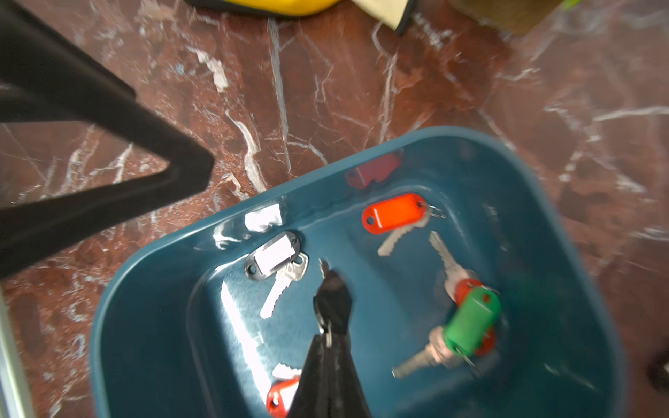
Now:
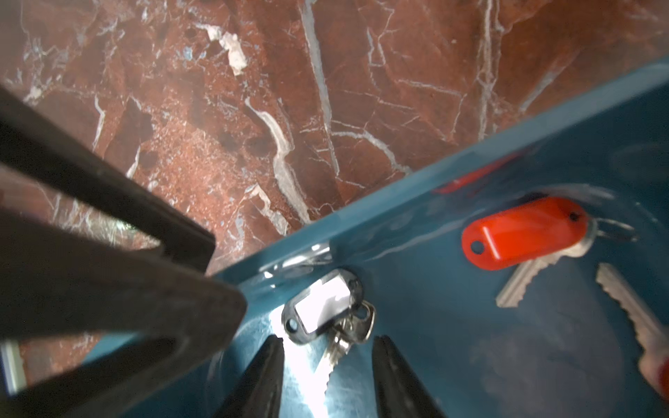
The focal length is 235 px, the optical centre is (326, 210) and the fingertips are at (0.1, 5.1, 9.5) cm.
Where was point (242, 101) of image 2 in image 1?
[223, 112]
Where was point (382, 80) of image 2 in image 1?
[323, 111]
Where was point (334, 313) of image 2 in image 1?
[281, 259]
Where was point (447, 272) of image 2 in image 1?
[352, 235]
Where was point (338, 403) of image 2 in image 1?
[280, 320]
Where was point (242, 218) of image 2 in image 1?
[218, 196]
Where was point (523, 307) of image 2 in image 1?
[392, 255]
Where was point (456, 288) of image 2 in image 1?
[357, 245]
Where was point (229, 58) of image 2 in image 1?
[214, 78]
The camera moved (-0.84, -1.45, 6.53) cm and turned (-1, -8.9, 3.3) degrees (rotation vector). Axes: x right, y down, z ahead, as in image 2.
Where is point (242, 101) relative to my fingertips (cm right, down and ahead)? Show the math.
Match in image 1: (223, 112)
Lens distortion: small
Corrected for the turn = (223, 112) rotated by (1, 8.9, -3.3) degrees = (258, 117)
Shift in x = 258 − 242 = 16 px
Pixels from centre = 258 − 326 = -68 px
Depth = (focal length × move right − pixels from centre × move ahead) ÷ shift = (235 × (-0.84) − (-68) × 6.53) ÷ 16 = (-197.4 − (-444.04)) ÷ 16 = 246.64 ÷ 16 = 15.4 cm
Right of the camera ≈ -5.5 cm
Down from the camera ≈ -6.7 cm
From the fingertips = (right, down, depth) − fingertips = (-5.5, -6.7, 15.4) − (0.1, 5.1, 9.5) = (-5.6, -11.8, 5.9) cm
If I closed now, would that point be between the fingertips? no
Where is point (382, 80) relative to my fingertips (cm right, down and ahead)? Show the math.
Match in image 1: (323, 111)
Lens distortion: small
Corrected for the turn = (323, 111) rotated by (1, 8.9, -3.3) degrees = (354, 105)
Shift in x = 354 − 382 = -28 px
Pixels from centre = 354 − 326 = 28 px
Depth = (focal length × move right − pixels from centre × move ahead) ÷ shift = (235 × (-0.84) − 28 × 6.53) ÷ (-28) = (-197.4 − 182.84) ÷ (-28) = -380.24 ÷ (-28) = 13.6 cm
Right of the camera ≈ 3.2 cm
Down from the camera ≈ -7.0 cm
From the fingertips = (right, down, depth) − fingertips = (3.2, -7.0, 13.6) − (0.1, 5.1, 9.5) = (3.1, -12.1, 4.1) cm
If I closed now, would that point be between the fingertips? no
